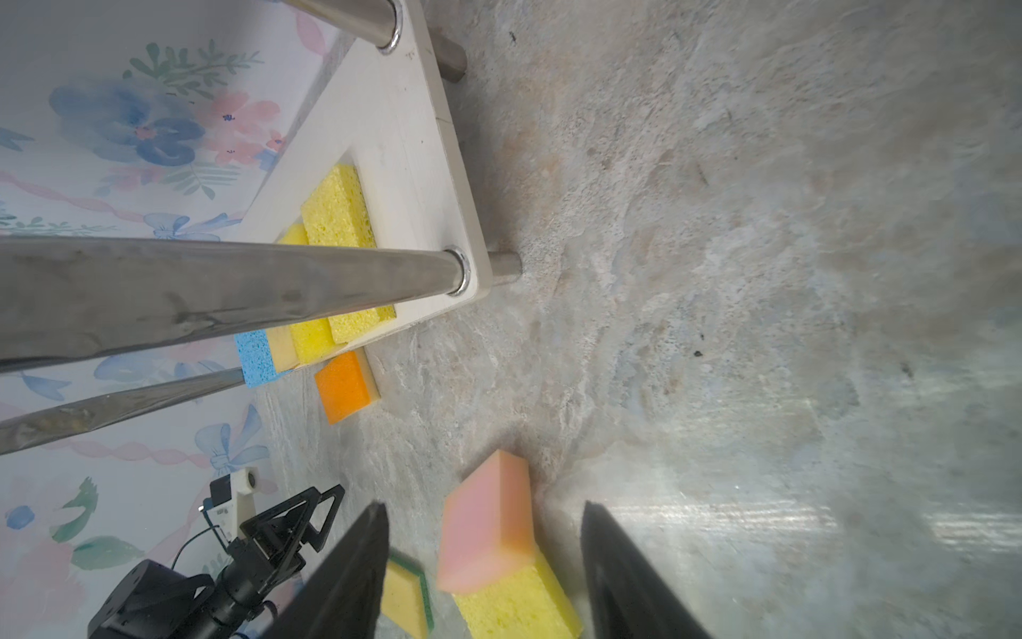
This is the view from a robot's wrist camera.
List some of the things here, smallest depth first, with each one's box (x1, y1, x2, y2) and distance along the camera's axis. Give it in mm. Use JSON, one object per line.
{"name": "pink sponge", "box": [437, 450, 537, 594], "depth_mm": 255}
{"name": "yellow sponge", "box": [453, 551, 583, 639], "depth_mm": 275}
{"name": "yellow sponge", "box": [301, 165, 396, 344], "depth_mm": 283}
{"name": "yellow sponge", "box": [278, 223, 338, 364], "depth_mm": 340}
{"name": "yellow sponge", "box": [381, 557, 433, 639], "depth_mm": 428}
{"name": "orange sponge", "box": [314, 348, 380, 424], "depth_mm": 448}
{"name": "blue sponge", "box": [234, 330, 282, 388], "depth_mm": 470}

